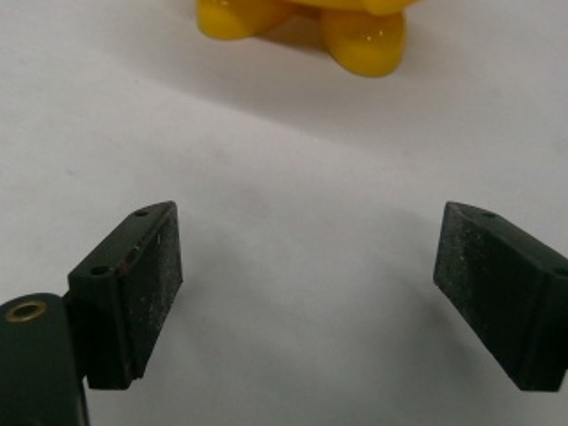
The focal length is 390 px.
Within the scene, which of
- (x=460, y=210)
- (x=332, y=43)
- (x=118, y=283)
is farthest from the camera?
(x=332, y=43)

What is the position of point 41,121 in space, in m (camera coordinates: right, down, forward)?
(-0.087, -0.033, 0.136)

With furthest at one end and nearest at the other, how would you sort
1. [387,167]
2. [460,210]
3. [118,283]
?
1. [387,167]
2. [460,210]
3. [118,283]

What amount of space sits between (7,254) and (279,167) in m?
0.087

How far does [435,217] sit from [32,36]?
0.174 meters

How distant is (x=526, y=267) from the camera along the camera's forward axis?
0.227 feet

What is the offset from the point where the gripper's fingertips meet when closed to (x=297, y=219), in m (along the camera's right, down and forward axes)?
(-0.002, -0.004, 0.009)

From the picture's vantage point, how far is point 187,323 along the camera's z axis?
4.12 inches

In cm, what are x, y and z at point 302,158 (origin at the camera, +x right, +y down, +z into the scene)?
(0.6, -1.9, 13.3)

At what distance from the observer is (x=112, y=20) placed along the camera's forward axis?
165 millimetres

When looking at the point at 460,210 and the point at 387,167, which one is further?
the point at 387,167

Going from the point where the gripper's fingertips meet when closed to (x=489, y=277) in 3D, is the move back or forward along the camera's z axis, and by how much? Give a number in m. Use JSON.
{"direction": "back", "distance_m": 0.034}

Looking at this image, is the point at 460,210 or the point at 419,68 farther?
the point at 419,68

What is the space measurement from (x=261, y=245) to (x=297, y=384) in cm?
4.0

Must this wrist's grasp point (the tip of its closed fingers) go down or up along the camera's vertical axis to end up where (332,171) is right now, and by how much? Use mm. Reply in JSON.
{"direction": "up", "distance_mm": 21}

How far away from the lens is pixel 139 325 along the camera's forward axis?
0.225 feet

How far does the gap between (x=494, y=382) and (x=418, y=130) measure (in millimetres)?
85

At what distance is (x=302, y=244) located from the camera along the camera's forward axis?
117mm

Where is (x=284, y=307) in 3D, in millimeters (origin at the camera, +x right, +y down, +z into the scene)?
(0, 27, 108)

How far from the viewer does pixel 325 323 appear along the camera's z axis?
0.349ft

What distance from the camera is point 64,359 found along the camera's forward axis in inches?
2.00

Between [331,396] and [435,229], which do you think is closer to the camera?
[331,396]

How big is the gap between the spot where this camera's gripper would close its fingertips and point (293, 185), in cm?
2.2

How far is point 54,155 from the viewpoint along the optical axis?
12.9 cm

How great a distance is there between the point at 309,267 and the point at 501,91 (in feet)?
0.358

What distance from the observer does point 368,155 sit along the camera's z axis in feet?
0.443
